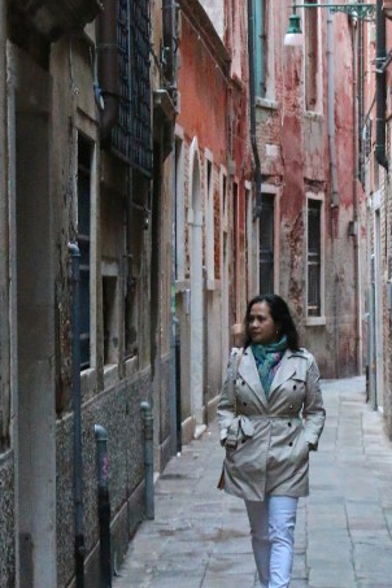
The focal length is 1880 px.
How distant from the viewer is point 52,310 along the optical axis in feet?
27.0

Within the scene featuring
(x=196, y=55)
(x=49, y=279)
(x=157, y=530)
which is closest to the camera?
(x=49, y=279)

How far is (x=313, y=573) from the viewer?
10949mm

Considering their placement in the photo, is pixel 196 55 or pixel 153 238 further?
pixel 196 55

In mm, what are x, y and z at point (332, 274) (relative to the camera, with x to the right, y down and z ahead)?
(2327, -330, 31979)

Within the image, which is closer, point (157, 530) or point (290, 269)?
point (157, 530)

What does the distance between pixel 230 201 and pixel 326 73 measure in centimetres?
735

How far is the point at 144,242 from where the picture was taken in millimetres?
14320

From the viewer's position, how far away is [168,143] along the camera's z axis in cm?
1629

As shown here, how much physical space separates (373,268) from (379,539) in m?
12.8

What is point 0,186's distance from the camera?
6659 millimetres

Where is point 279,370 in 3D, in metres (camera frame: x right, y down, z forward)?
(0.43, 0.40, 9.80)

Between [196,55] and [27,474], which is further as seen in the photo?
[196,55]

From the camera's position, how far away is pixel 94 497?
9.88 m

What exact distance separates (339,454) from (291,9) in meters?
14.4

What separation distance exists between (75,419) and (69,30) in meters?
1.94

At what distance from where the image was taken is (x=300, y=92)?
30731 millimetres

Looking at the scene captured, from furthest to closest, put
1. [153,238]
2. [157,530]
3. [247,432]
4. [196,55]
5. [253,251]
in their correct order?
[253,251]
[196,55]
[153,238]
[157,530]
[247,432]

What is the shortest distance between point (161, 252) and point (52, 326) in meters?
8.20

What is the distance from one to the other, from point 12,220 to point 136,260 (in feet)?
21.5

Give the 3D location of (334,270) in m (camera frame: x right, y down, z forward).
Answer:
(2.36, -0.40, 32.08)

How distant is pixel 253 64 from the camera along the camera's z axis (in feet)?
92.9

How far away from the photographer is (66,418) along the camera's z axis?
28.5ft
